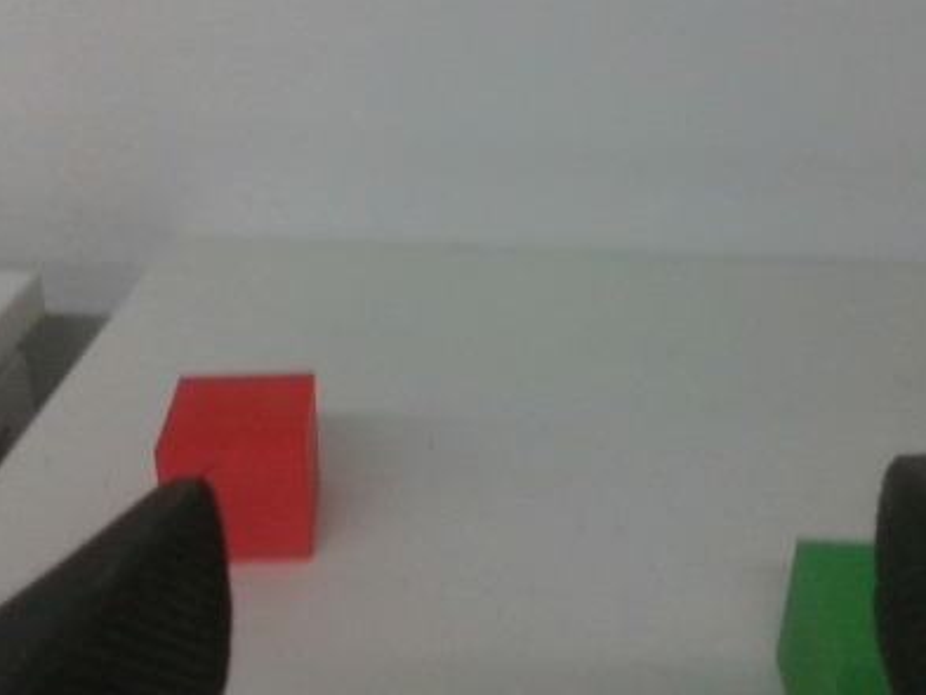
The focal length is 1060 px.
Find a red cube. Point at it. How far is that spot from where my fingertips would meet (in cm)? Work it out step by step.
Where the fingertips would meet: at (561, 532), depth ≈ 11.9 cm
Red cube: at (246, 462), depth ≈ 37.2 cm
Ahead = object depth - fingertip depth = 37.2 - 11.9 = 25.3 cm
Right of the fingertips ≈ -10.2 cm
Down from the fingertips ≈ 3.6 cm
Straight-line distance = √(ahead² + right² + down²) = √(25.3² + (-10.2)² + 3.6²) = 27.5 cm
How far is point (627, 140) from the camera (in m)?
0.631
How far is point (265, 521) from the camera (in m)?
0.387
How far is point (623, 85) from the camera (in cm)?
61.6
